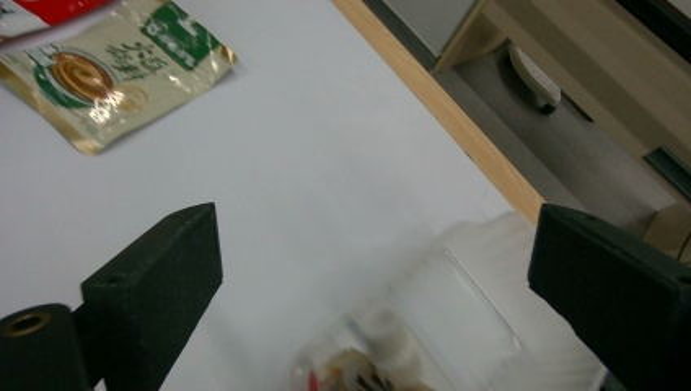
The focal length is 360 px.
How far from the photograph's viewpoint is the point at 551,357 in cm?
31.3

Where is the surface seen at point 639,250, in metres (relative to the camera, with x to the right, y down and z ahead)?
(0.059, 0.011, 0.070)

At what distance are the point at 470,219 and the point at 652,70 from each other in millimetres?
1108

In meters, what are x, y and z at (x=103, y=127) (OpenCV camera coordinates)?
(-0.207, -0.058, 0.302)

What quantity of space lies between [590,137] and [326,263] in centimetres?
196.1

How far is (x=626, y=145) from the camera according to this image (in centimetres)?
120.3

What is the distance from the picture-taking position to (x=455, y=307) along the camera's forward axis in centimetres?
34.1

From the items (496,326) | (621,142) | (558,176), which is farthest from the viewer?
(558,176)

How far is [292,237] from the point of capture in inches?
12.62

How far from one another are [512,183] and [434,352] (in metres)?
0.284

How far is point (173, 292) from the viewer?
69 millimetres

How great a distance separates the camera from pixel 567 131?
1738 mm

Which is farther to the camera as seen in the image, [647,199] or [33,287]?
[647,199]

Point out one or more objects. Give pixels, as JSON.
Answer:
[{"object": "small wrapped snack", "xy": [367, 359]}, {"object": "clear plastic box", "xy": [455, 325]}]

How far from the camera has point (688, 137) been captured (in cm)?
107.3

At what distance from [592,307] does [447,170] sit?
366 mm

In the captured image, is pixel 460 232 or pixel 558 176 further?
pixel 558 176

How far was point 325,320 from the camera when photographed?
294 mm
